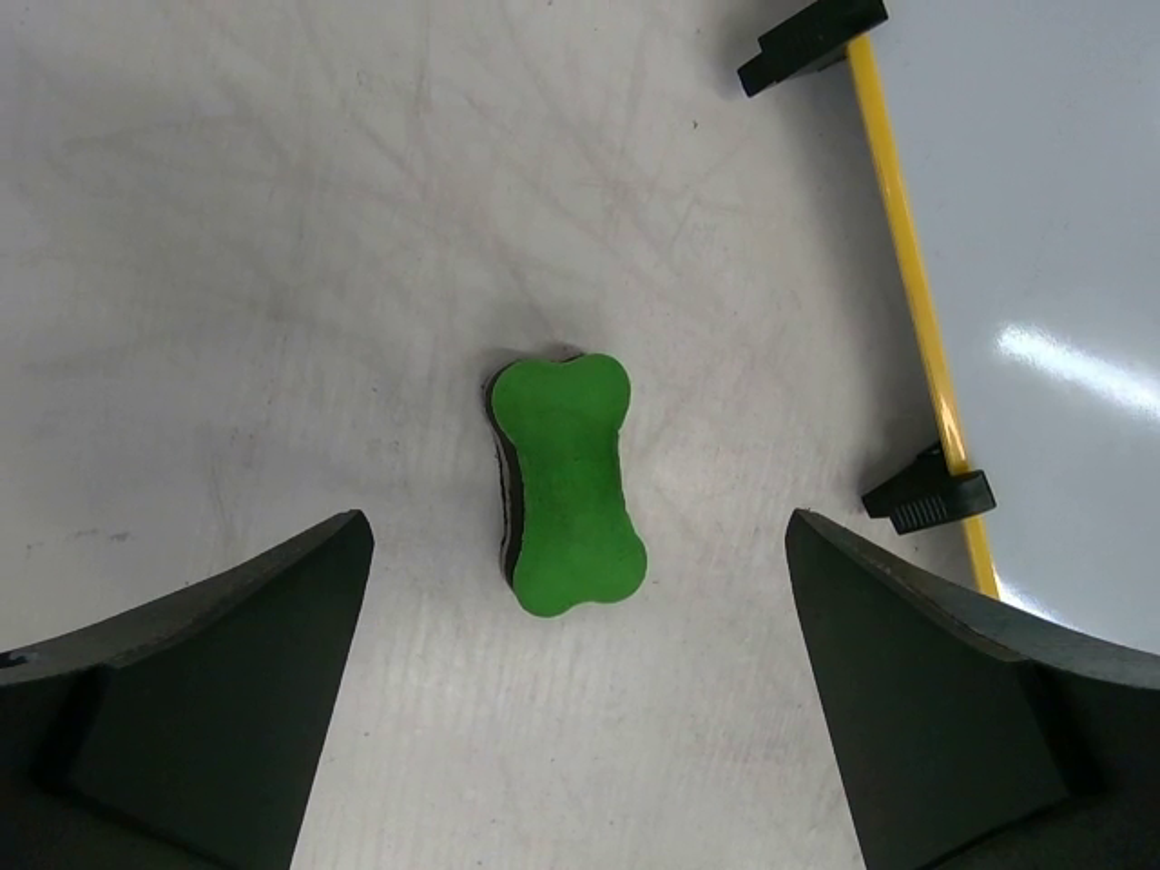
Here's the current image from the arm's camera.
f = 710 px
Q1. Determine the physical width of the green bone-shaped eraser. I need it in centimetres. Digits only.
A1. 3.6

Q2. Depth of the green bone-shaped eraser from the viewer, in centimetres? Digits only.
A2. 19.8

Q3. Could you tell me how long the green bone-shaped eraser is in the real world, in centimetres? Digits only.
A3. 7.0

